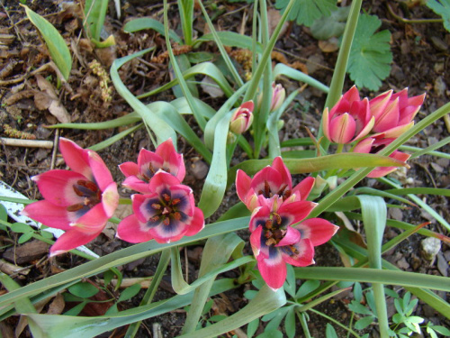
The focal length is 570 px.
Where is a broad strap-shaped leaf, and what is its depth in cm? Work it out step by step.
Pixel: (319, 163)
Edge pixels: (230, 169), (401, 161)
Span in the image = sqrt((401 - 230)**2 + (169 - 161)**2) = 171 px
True span ~ 9.0 cm
Distance from the camera = focal length * true span / span in the image = 570 * 9.0 / 171 = 30.0 cm
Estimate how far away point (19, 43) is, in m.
0.437
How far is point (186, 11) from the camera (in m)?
0.425
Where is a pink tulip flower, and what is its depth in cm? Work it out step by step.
Pixel: (75, 197)
Edge pixels: (62, 252), (86, 150)
Span in the image = sqrt((86 - 62)**2 + (252 - 150)**2) = 105 px
True span ~ 5.3 cm
Distance from the camera = focal length * true span / span in the image = 570 * 5.3 / 105 = 28.8 cm
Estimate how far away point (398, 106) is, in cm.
31.8
